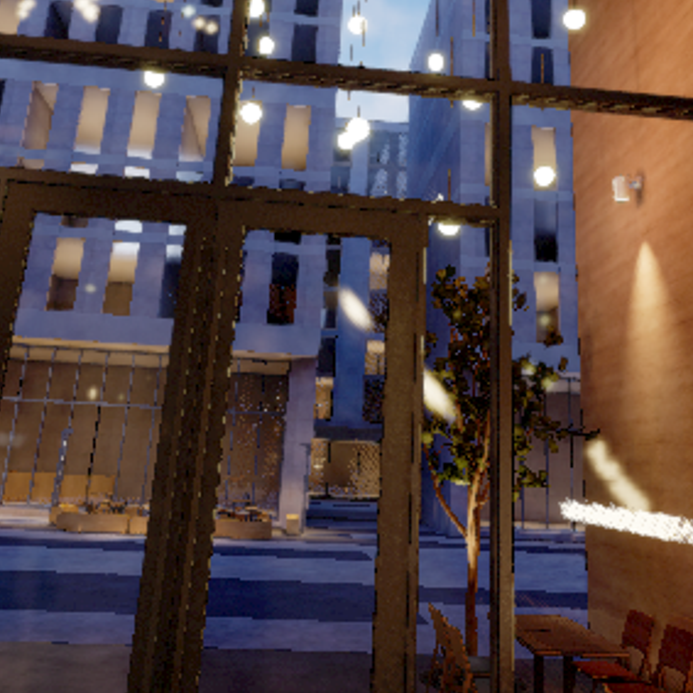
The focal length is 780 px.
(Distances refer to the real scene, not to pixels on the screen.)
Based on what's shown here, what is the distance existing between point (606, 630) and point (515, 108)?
86.7 feet

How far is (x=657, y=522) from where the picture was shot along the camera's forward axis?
7443 mm

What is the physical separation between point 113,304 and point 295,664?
30927mm

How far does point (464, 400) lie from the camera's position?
762 cm

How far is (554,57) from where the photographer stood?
31732mm

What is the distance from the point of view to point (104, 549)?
2036 cm

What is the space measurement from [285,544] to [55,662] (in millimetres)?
16003

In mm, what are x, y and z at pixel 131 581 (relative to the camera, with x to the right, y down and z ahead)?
(-3952, 4143, 15651)

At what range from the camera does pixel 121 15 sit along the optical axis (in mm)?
31454

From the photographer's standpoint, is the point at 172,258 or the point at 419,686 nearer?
the point at 419,686

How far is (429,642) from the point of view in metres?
11.6

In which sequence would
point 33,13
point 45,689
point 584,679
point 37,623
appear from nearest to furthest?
point 45,689 → point 584,679 → point 37,623 → point 33,13

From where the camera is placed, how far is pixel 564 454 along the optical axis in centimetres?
3764

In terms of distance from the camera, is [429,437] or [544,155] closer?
[429,437]

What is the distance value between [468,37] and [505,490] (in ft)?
99.2

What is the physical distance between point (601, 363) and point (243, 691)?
4809 mm

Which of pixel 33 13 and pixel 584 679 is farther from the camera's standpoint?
pixel 33 13

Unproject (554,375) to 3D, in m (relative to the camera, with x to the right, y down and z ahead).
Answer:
(2.34, 0.25, 8.89)

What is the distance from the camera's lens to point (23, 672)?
297 inches

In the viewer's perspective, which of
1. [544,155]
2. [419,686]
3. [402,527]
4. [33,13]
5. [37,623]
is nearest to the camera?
[402,527]

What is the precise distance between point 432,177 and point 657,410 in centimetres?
3156

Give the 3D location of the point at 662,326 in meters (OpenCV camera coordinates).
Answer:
(2.96, -0.24, 7.32)

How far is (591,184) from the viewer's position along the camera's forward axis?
913 centimetres
